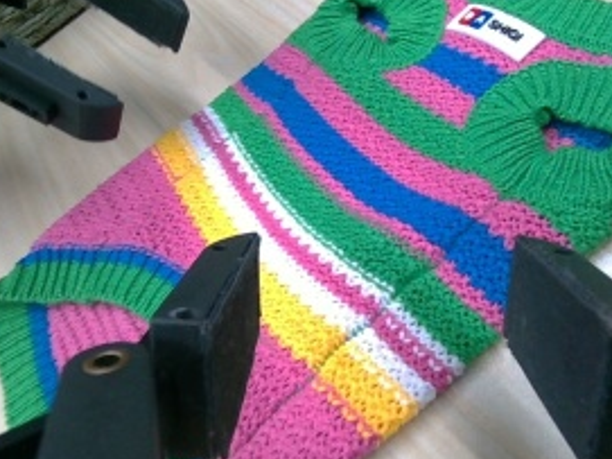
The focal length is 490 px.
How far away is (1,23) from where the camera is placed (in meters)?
0.319

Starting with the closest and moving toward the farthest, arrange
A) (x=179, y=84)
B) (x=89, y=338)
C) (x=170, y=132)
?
(x=89, y=338)
(x=170, y=132)
(x=179, y=84)

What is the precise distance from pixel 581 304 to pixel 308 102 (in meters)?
0.149

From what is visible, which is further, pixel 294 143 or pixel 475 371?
pixel 294 143

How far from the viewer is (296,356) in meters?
0.150

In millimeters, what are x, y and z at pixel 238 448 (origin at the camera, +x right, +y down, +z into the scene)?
(-20, 65, 145)

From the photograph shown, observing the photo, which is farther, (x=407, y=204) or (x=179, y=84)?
(x=179, y=84)

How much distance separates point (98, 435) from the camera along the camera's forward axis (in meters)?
0.054

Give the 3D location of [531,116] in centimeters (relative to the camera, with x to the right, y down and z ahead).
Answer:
(7.5, -3.8, 15.9)

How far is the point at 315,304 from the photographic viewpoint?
0.157 metres

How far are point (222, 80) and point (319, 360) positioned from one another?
0.157 m

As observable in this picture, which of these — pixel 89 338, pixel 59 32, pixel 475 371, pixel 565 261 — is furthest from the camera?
pixel 59 32

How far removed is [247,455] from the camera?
0.143 meters

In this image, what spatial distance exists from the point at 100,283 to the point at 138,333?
0.094 ft

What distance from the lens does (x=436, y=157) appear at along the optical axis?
169 mm

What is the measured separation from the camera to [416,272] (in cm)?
15.0

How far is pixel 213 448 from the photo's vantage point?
7.4 cm

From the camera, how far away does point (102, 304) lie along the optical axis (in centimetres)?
20.0

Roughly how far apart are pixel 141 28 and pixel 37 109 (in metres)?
0.061

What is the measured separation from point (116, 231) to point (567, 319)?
0.585 ft

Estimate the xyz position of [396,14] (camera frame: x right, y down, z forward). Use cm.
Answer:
(3.9, -9.3, 21.0)

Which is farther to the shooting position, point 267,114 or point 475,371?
point 267,114
